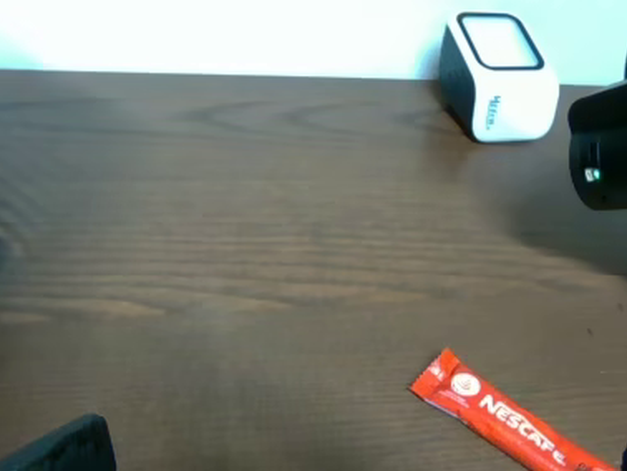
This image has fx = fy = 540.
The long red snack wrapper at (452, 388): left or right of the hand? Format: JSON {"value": "right"}
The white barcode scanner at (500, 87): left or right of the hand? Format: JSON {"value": "right"}
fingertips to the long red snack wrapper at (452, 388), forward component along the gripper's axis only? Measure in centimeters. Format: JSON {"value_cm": 15.2}
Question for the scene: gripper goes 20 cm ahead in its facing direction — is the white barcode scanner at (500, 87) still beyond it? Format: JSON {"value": true}
